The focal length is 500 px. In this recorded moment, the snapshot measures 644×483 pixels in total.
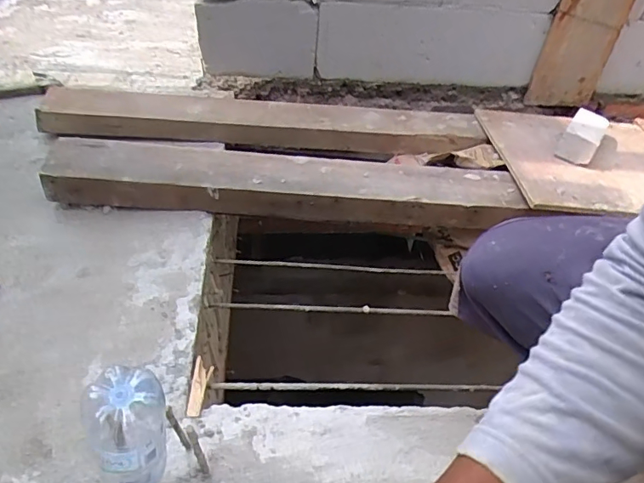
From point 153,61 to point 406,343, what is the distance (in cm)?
144.1

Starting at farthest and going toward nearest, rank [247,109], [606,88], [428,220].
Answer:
[606,88]
[247,109]
[428,220]

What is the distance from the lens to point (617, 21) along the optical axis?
1240 millimetres

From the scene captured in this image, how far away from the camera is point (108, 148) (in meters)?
0.91

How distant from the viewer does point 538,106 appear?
54.73 inches

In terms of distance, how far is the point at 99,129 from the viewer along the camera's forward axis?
1.08 meters

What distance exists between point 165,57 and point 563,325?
1.42m

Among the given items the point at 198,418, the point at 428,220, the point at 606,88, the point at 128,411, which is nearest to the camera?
the point at 128,411

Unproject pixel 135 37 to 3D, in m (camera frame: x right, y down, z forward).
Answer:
(-0.579, -0.634, 1.544)

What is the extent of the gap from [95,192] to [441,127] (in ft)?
2.54

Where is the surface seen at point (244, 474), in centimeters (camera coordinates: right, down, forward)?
(-9.3, 27.8, 59.3)

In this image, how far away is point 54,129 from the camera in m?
1.08

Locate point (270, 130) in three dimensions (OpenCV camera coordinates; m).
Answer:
(-0.115, -0.251, 1.123)

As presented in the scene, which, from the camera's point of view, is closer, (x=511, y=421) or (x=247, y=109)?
(x=511, y=421)

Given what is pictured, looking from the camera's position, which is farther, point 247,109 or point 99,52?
point 99,52

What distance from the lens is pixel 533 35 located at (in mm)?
1489

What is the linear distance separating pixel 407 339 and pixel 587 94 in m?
1.16

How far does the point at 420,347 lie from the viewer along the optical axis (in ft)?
7.03

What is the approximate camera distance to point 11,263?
812 mm

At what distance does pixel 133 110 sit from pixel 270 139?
0.30 metres

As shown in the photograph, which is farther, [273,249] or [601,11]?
[273,249]

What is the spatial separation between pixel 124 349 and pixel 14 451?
175mm

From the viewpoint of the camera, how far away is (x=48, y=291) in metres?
0.78
